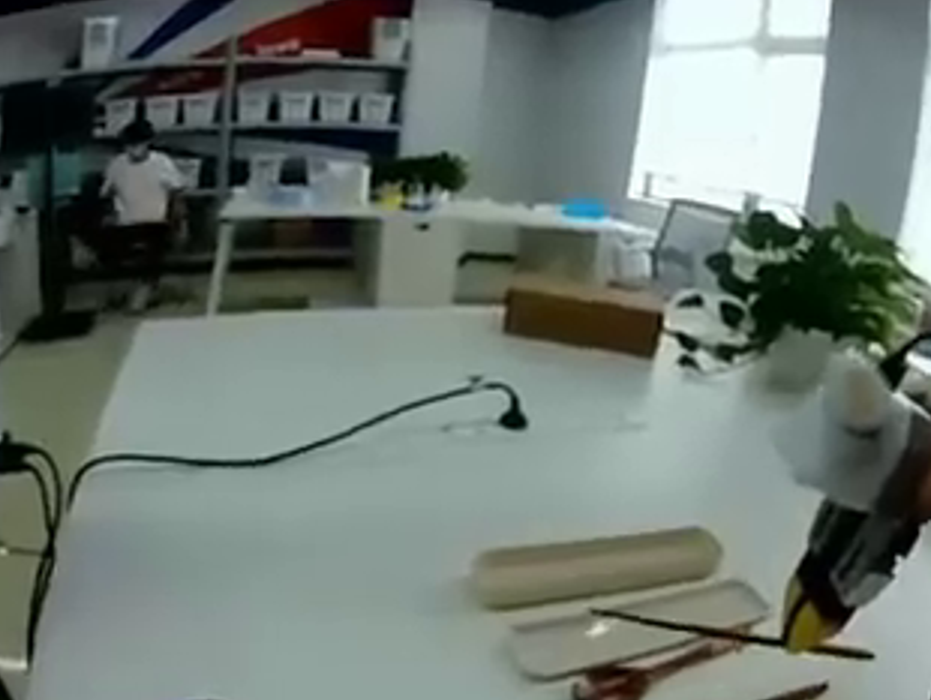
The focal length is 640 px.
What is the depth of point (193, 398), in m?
0.802
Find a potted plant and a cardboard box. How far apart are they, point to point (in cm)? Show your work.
Potted plant: pixel (806, 286), depth ≈ 110.3 cm
Cardboard box: pixel (554, 310), depth ≈ 120.8 cm
Offset across the image ≈ 48.2 cm
Depth offset = 120.8 - 110.3 = 10.5 cm
Straight-line distance = √(offset across the image² + depth offset²) = √(48.2² + 10.5²) = 49.3 cm
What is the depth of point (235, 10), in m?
4.457
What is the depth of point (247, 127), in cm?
491.8
